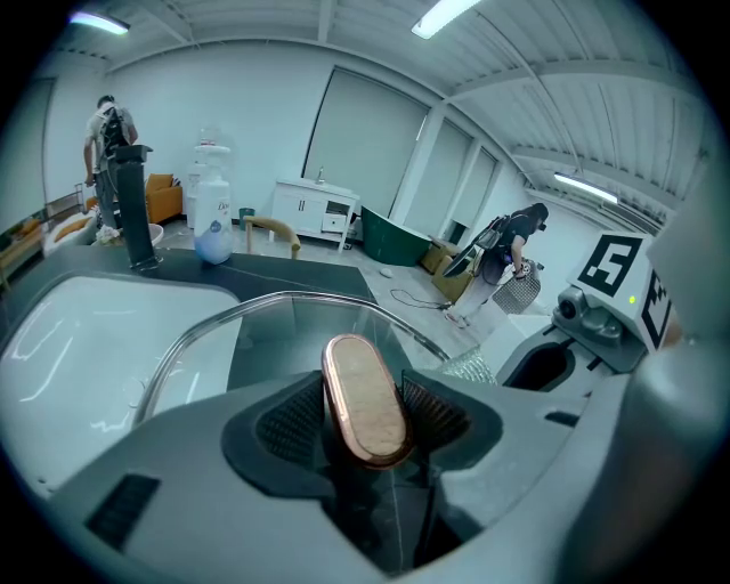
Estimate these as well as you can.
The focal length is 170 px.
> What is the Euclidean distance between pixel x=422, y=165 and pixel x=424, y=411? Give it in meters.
3.31 metres.
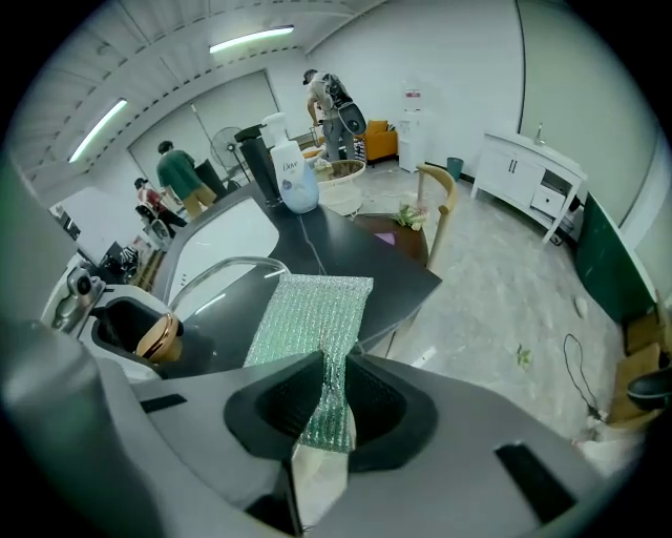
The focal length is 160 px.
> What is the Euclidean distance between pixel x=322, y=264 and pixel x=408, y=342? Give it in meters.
0.79 metres.
